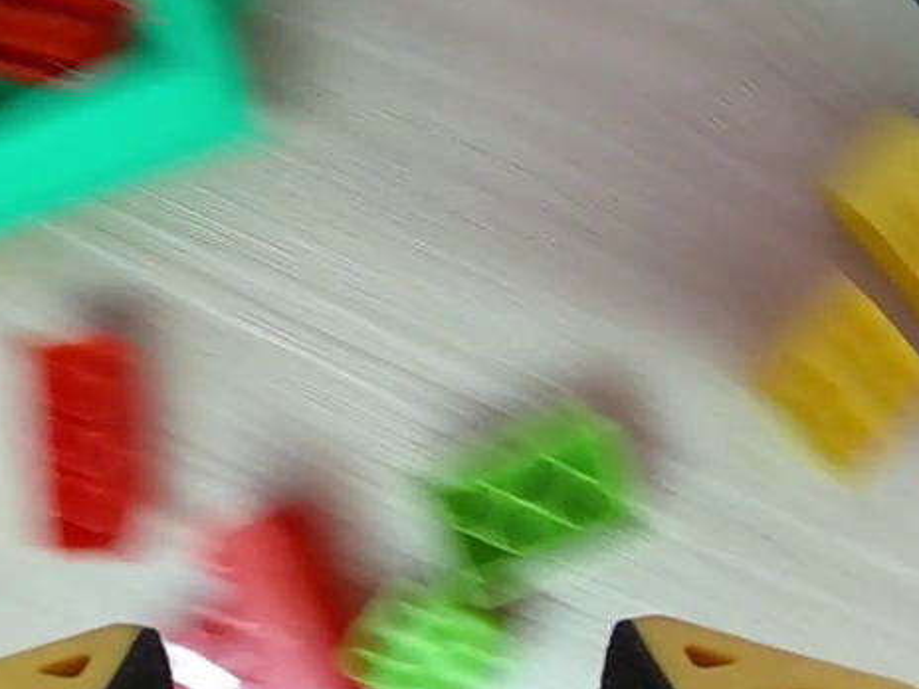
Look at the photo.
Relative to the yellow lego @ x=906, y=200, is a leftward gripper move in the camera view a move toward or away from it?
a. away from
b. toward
a. away from
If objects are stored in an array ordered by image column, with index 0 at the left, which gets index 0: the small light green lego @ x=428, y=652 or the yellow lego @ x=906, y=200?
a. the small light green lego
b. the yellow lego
a. the small light green lego
